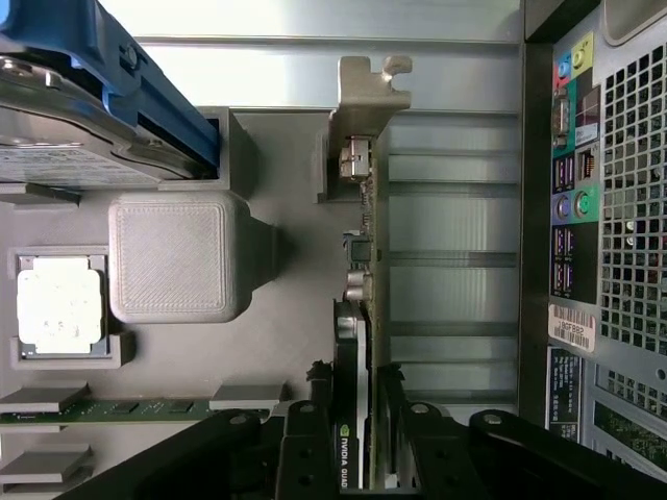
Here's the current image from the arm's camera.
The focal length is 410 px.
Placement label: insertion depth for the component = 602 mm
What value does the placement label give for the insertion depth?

602 mm

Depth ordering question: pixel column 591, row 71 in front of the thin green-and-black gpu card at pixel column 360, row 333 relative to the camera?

No

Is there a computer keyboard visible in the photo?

No, there is not.

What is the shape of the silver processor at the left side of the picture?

Square

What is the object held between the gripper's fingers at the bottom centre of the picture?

It is a graphics card with a metal mounting bracket.

